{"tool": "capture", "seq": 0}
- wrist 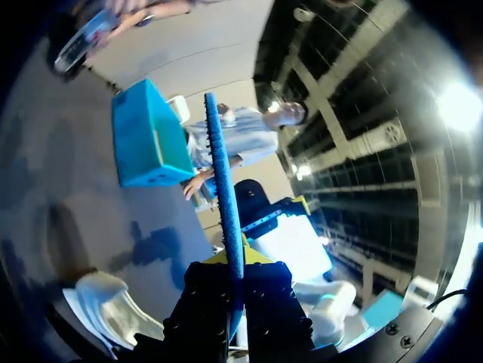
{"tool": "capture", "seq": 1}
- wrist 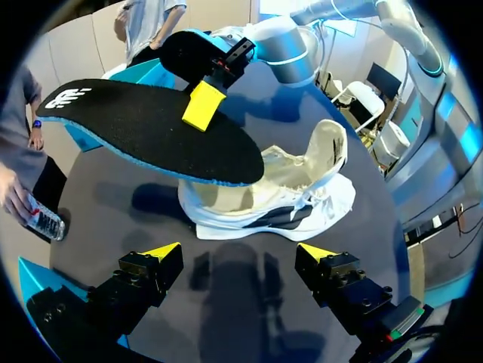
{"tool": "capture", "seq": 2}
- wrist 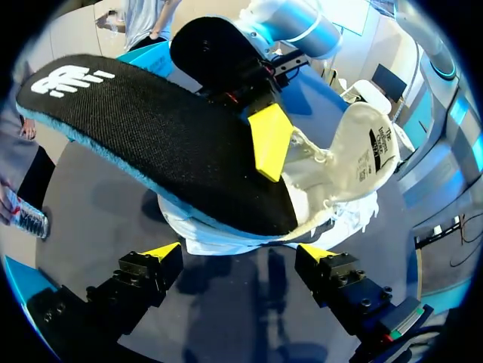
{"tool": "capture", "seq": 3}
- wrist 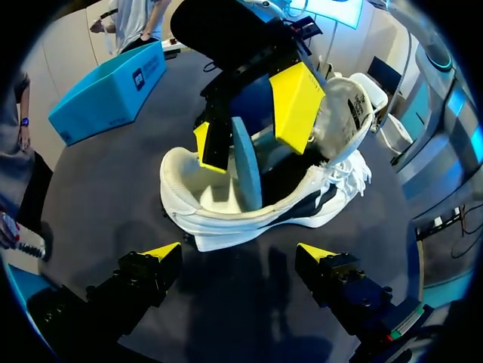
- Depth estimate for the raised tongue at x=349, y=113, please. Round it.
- Around 0.1m
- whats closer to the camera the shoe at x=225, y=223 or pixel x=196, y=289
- The shoe at x=225, y=223
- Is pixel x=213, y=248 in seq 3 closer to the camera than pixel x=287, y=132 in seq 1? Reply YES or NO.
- YES
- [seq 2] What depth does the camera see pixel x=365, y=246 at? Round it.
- Around 0.2m
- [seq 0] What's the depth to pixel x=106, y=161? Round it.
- Around 0.3m
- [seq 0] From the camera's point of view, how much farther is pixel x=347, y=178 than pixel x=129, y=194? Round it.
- Around 3.5m
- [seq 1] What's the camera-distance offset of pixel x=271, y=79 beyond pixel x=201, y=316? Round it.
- Around 0.4m
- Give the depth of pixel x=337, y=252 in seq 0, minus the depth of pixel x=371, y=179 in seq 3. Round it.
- 4.4m
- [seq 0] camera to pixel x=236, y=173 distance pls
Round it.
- Around 2.4m
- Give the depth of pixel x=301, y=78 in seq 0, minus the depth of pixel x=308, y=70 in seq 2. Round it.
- 3.3m
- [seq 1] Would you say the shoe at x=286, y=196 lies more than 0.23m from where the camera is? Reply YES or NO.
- NO
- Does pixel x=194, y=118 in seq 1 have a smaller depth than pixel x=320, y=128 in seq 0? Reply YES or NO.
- YES
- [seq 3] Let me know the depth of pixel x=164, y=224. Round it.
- Around 0.2m
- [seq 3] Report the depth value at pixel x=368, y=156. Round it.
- Around 0.3m
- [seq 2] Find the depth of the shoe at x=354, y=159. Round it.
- Around 0.1m
